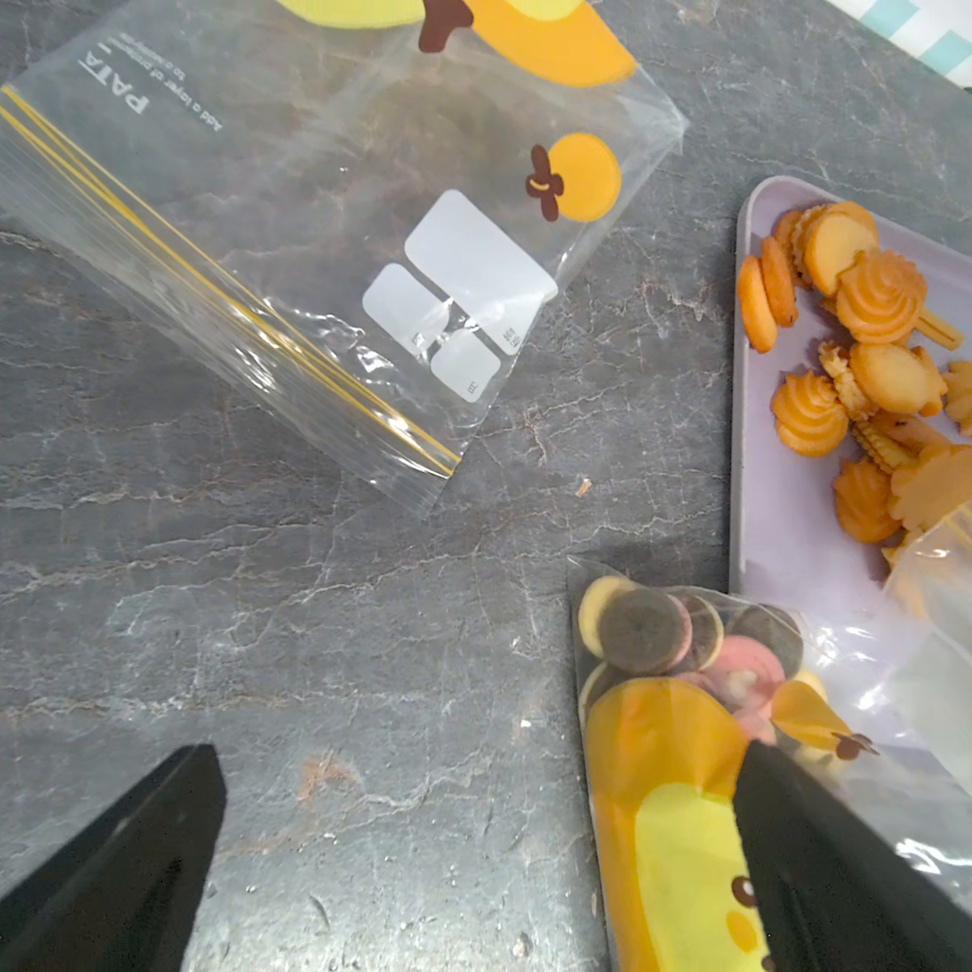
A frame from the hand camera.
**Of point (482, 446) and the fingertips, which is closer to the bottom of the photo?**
The fingertips

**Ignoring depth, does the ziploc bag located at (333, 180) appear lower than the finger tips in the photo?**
No

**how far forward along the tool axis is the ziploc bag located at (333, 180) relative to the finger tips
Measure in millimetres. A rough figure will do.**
133 millimetres

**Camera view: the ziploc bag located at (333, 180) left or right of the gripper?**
Left

